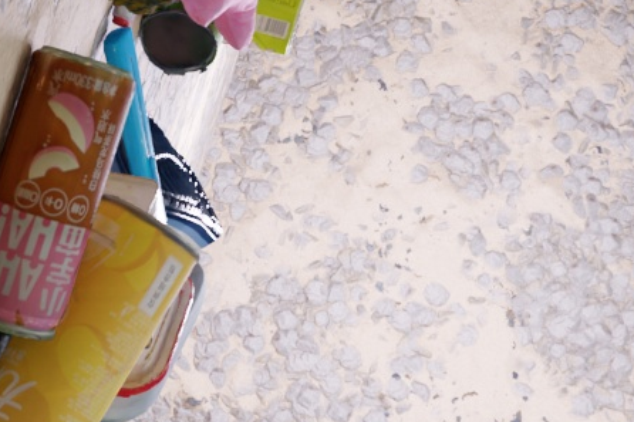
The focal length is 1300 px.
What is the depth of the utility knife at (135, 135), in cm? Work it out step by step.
Edges: (119, 23), (152, 215)
Actual span across the line of sight ~ 13.9 cm
Span in the image = sqrt((152 - 119)**2 + (215 - 23)**2) = 195 px
Depth = focal length * actual span / span in the image = 1300 * 13.9 / 195 = 92.7 cm
